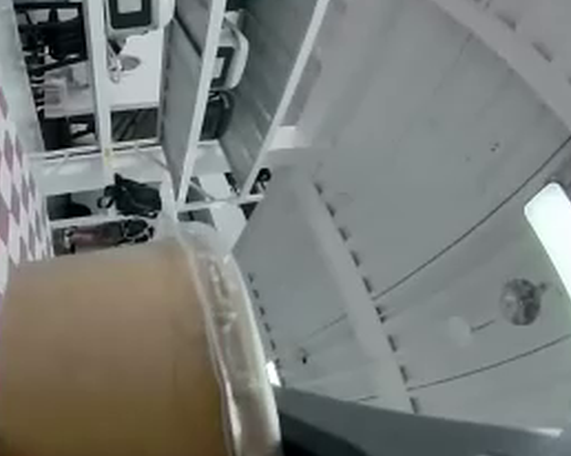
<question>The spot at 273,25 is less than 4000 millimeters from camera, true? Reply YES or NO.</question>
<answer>YES.</answer>
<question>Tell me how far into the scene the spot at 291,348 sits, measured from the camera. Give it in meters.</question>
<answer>Somewhere near 4.78 meters.</answer>
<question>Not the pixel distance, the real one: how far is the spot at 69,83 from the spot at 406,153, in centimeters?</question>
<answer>About 473 centimeters, straight-line.</answer>
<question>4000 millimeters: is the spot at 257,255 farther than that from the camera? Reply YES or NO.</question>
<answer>YES.</answer>
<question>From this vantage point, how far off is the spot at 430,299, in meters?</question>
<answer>Roughly 2.83 meters from the viewpoint.</answer>
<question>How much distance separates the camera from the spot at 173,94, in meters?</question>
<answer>Around 1.99 meters.</answer>
